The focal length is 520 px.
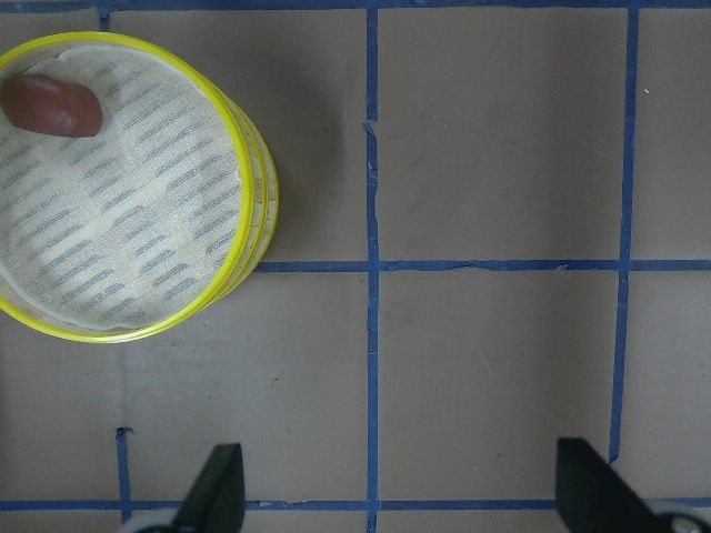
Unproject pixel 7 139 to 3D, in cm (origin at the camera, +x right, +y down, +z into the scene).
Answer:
(-26.1, -9.5, 38.2)

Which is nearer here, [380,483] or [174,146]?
[174,146]

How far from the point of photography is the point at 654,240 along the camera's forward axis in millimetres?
480

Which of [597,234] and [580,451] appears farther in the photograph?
[597,234]

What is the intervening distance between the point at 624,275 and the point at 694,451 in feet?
0.624

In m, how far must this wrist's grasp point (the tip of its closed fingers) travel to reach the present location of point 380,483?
0.380

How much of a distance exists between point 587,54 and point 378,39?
18.8 centimetres

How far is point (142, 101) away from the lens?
0.381 meters

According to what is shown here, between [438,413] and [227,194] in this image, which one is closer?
[227,194]

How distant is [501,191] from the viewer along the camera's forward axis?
0.477 meters

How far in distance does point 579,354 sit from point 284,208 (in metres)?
0.311

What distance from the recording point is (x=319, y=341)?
493 mm

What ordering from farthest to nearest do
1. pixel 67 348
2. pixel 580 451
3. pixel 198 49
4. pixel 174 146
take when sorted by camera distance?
pixel 67 348, pixel 198 49, pixel 174 146, pixel 580 451

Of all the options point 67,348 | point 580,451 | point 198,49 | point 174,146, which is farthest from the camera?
point 67,348

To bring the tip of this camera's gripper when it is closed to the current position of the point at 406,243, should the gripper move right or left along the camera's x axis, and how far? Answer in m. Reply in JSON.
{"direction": "right", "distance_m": 0.033}

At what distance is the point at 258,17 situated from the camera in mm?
461

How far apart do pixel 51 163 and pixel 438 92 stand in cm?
32.4

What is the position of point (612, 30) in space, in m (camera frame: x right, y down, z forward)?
(0.228, -0.211, 0.460)

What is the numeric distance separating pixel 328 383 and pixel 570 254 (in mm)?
259

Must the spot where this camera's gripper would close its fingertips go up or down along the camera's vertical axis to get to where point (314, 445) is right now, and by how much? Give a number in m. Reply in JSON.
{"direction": "down", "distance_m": 0.117}

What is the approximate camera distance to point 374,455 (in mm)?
504

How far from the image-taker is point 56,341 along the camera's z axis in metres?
0.495

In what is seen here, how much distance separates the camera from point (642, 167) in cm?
47.3

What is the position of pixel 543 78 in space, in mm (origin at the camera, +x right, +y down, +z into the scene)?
(168, -170, 465)

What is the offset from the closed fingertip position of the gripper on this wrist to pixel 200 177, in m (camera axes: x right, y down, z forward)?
(-0.130, -0.125, 0.229)

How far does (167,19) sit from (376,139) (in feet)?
0.706

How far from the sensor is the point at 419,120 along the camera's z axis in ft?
1.543
